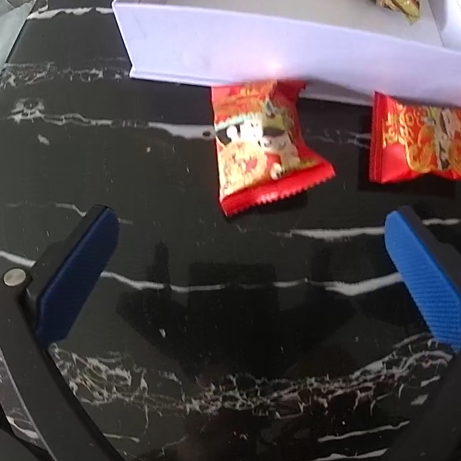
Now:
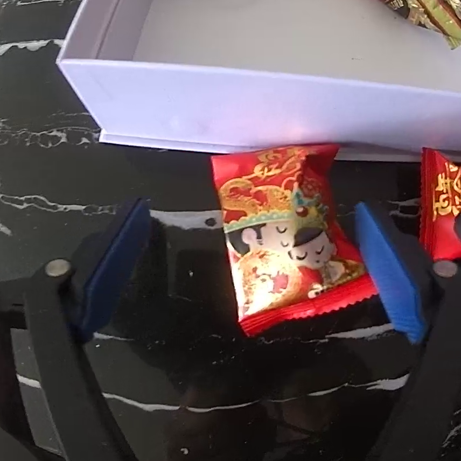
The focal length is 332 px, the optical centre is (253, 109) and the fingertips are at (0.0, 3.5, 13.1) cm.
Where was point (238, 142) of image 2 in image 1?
[231, 77]
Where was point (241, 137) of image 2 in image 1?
[233, 72]
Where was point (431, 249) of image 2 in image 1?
[379, 170]
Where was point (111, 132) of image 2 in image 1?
[139, 69]
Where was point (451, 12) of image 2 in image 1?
out of view
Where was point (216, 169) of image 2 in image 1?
[214, 95]
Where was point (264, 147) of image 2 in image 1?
[250, 81]
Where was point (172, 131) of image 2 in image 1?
[184, 66]
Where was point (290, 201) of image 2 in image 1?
[262, 107]
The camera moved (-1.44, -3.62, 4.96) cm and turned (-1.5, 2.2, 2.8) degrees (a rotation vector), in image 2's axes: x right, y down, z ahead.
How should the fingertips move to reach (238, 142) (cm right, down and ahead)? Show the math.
Same point in image 1: (231, 77)
Lens distortion: small
With the camera's turn undone = (231, 77) rotated by (1.5, -2.2, -2.8) degrees = (216, 70)
Shift in y = 70 − 142 = -72 px
Pixels from centre = 70 − 109 = -39 px
Depth = (focal length × move down − pixels from centre × move ahead) / shift = (332 × (-3.62) − (-39) × 4.96) / (-72) = (-1201.84 − (-193.44)) / (-72) = -1008.4 / (-72) = 14.0 cm
Right of the camera = (x − centre x) × depth / focal length = (238 − 253) × 14.0 / 332 = -0.6 cm
Down from the camera = (y − centre y) × depth / focal length = (142 − 109) × 14.0 / 332 = 1.4 cm
Offset = (right, down, depth) − fingertips = (-0.6, 1.4, 14.0) − (0.0, 3.5, 13.1) = (-0.6, -2.1, 0.9) cm
Between the fingers? maybe
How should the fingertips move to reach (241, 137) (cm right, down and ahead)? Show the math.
Same point in image 1: (233, 72)
Lens distortion: small
With the camera's turn undone = (233, 72) rotated by (1.5, -2.2, -2.8) degrees = (218, 64)
Shift in y = 64 − 137 = -73 px
Pixels from centre = 64 − 109 = -45 px
Depth = (focal length × move down − pixels from centre × move ahead) / shift = (332 × (-3.62) − (-45) × 4.96) / (-73) = (-1201.84 − (-223.2)) / (-73) = -978.64 / (-73) = 13.4 cm
Right of the camera = (x − centre x) × depth / focal length = (241 − 253) × 13.4 / 332 = -0.5 cm
Down from the camera = (y − centre y) × depth / focal length = (137 − 109) × 13.4 / 332 = 1.1 cm
Offset = (right, down, depth) − fingertips = (-0.5, 1.1, 13.4) − (0.0, 3.5, 13.1) = (-0.5, -2.4, 0.3) cm
Between the fingers? no
